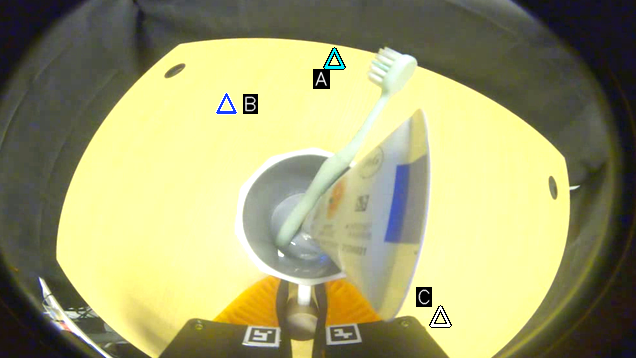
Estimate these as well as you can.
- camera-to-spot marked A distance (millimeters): 311
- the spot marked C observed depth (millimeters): 163
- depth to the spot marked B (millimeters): 277
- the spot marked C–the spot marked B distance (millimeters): 444
